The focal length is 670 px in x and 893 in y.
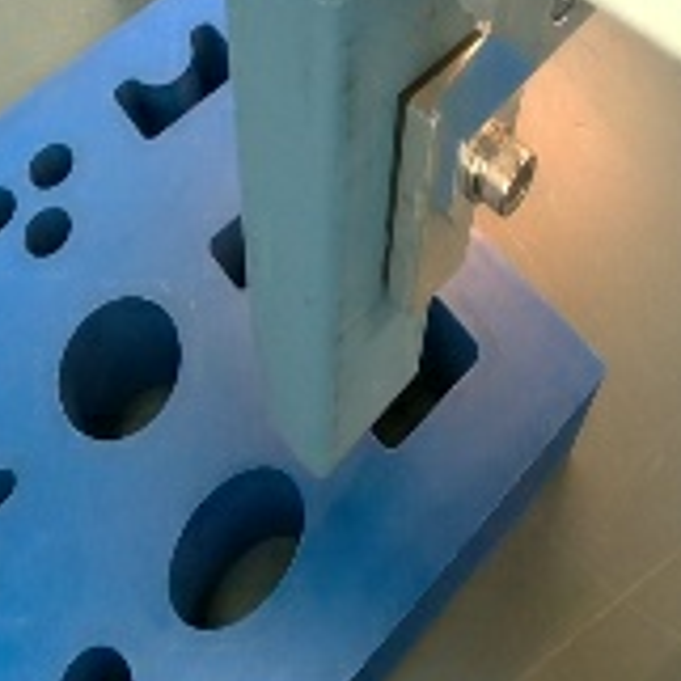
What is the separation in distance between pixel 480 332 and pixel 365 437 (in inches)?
1.92

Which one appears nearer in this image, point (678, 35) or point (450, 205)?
point (678, 35)

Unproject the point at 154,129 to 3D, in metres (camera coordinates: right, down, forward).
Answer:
(-0.084, -0.071, 0.297)

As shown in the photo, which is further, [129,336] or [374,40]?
[129,336]

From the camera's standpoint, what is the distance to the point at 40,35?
0.377 meters

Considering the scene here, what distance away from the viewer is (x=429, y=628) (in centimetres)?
23.5

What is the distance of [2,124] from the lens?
277 mm

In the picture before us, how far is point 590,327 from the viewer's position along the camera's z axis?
0.923 ft

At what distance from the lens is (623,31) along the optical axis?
35.3cm

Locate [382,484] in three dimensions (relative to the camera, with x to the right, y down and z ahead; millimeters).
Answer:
(13, 33, 205)

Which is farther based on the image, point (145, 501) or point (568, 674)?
point (568, 674)

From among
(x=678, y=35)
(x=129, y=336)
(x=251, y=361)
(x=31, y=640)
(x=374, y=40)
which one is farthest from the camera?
(x=129, y=336)

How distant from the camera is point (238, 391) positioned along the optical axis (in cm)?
22.1

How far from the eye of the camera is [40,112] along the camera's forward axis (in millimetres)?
278

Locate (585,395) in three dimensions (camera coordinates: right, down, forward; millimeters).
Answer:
(79, 13, 215)

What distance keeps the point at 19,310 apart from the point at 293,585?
0.128 meters

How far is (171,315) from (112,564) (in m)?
0.068

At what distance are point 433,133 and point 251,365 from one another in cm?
12.1

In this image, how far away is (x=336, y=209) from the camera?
0.125m

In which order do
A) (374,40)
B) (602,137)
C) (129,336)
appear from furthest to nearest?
(602,137) → (129,336) → (374,40)

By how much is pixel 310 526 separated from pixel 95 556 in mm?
66

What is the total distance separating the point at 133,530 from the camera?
0.203 metres

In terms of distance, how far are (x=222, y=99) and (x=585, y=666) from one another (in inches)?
8.42
